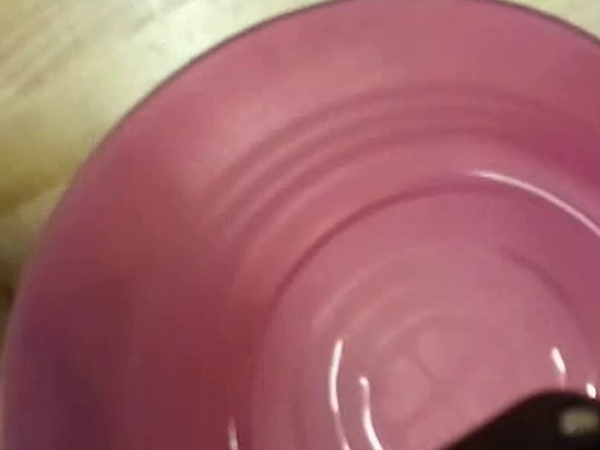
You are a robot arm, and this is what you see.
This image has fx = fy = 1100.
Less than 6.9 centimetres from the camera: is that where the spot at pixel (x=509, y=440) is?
No.
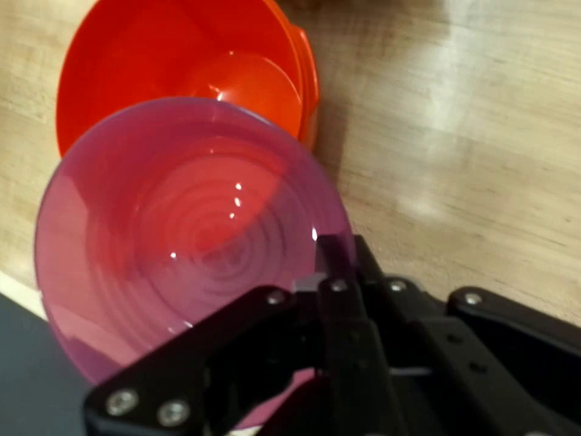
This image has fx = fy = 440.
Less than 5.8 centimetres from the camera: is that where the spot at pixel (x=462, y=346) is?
No.
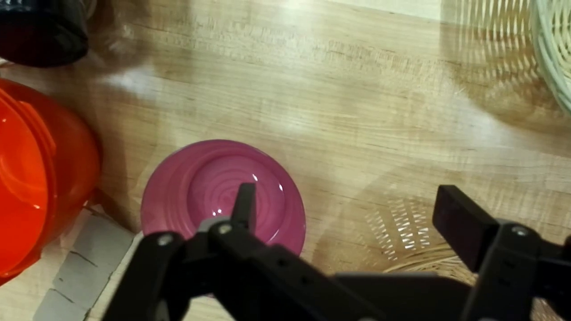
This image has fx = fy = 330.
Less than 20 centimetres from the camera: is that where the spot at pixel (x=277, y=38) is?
No.
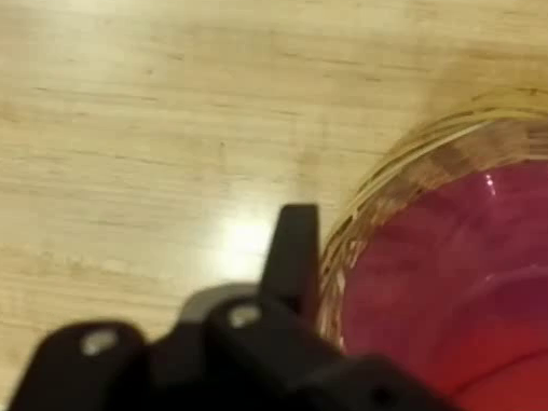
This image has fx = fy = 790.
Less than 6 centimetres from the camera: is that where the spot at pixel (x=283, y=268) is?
No.
